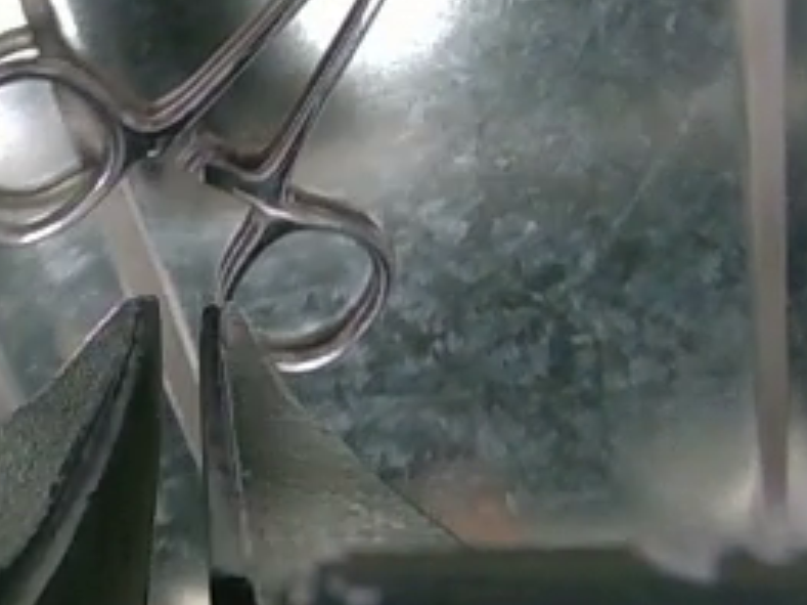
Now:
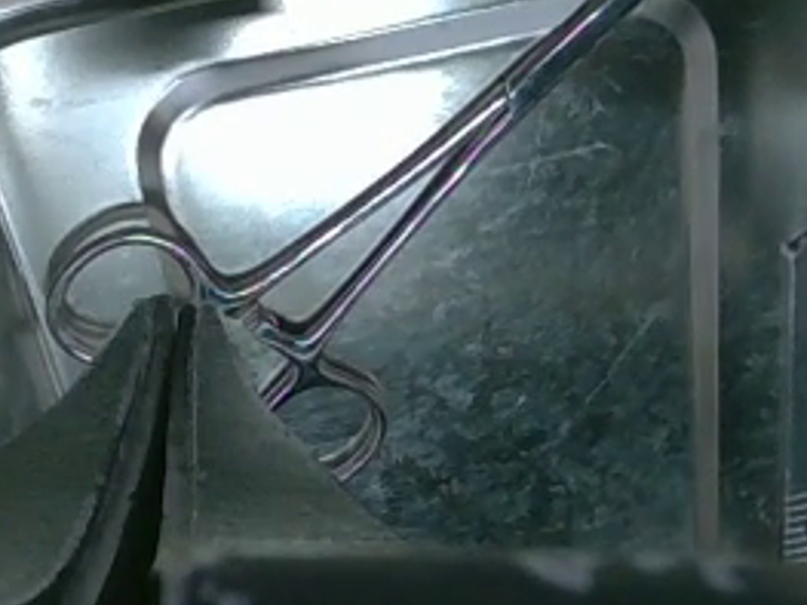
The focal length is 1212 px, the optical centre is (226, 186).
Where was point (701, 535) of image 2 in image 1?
[763, 389]
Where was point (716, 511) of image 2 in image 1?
[783, 357]
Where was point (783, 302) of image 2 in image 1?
out of view
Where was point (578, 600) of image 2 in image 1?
on the gripper
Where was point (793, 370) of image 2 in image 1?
out of view
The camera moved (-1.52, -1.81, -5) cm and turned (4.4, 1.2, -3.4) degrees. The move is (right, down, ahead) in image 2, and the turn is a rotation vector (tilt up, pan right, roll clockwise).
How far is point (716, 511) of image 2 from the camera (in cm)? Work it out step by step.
Same point in image 1: (783, 357)
Lens distortion: small
Corrected for the turn = (783, 357) rotated by (-4.4, -1.2, 3.4) degrees = (747, 483)
Disparity in x = 747 - 716 = 31 px
Pixels from centre = 747 - 226 = 521 px
Depth = (focal length * move right - pixels from centre * move ahead) / disparity = (1212 * (-1.52) - 521 * (-5)) / 31 = (-1842.24 - (-2605)) / 31 = 762.76 / 31 = 24.6 cm
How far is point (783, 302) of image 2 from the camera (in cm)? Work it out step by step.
Same point in image 1: out of view, so can't triangulate
Estimated depth ≈ 22.2 cm
